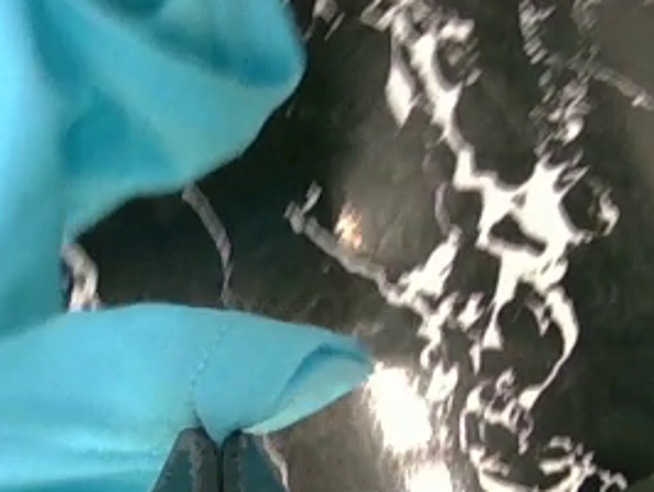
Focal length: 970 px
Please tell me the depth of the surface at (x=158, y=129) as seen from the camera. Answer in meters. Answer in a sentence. That's 0.280 m.
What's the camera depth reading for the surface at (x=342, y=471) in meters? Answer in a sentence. It's about 0.306 m away.
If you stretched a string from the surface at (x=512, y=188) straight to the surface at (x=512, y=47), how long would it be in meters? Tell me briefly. About 0.040 m, straight-line.
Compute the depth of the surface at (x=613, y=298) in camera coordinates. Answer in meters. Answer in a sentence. It's roughly 0.302 m from the lens.
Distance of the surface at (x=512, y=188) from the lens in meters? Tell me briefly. Estimated at 0.295 m.
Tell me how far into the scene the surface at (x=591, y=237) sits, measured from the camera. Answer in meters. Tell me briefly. Roughly 0.298 m from the viewpoint.
